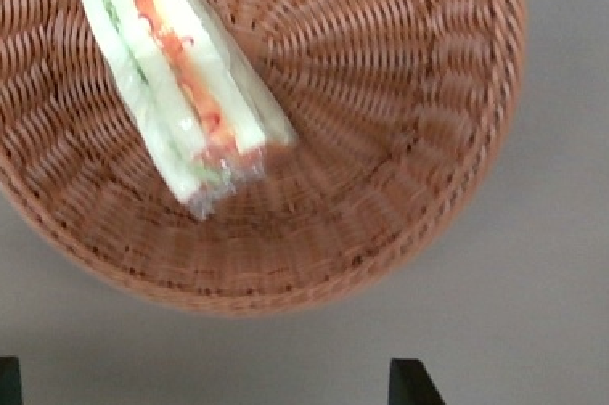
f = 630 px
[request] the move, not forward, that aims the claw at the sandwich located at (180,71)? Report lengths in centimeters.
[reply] left by 2.1 centimetres and up by 7.5 centimetres
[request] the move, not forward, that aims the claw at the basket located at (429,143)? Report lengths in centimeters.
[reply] right by 11.2 centimetres and up by 3.3 centimetres
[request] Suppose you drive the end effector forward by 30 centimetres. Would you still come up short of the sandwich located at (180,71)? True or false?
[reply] false
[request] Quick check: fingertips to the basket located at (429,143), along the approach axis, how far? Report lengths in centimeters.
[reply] 19.9 centimetres
